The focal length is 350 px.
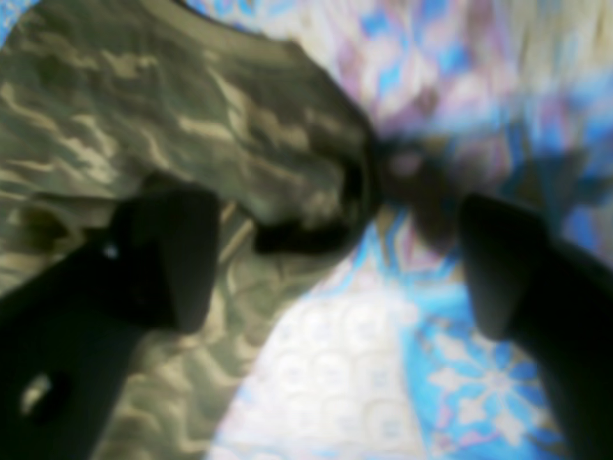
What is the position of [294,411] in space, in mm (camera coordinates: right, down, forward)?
(-8, 117, 226)

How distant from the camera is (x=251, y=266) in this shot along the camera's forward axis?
0.231 metres

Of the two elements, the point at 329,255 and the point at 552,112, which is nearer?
the point at 552,112

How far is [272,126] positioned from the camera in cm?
22.2

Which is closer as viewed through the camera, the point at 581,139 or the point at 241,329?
the point at 581,139

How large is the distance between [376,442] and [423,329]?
0.244ft

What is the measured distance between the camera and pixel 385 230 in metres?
0.190

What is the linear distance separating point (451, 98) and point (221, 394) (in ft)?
0.807

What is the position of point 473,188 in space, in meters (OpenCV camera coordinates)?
(0.082, -0.020, 0.165)

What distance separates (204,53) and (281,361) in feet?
0.707

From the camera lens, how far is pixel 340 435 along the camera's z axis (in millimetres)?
209

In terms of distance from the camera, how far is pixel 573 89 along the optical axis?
0.143 metres

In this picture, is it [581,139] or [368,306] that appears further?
[368,306]

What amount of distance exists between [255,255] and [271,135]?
7.6 centimetres

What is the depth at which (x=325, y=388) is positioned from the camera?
0.698ft

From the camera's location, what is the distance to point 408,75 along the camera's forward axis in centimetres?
17.9

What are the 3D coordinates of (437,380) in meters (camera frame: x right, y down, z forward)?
(0.069, 0.079, 0.178)

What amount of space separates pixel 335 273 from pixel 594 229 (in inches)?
5.01

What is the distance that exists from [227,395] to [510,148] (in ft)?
0.792

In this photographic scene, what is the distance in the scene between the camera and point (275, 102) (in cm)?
22.2

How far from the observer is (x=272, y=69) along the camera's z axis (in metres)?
0.223
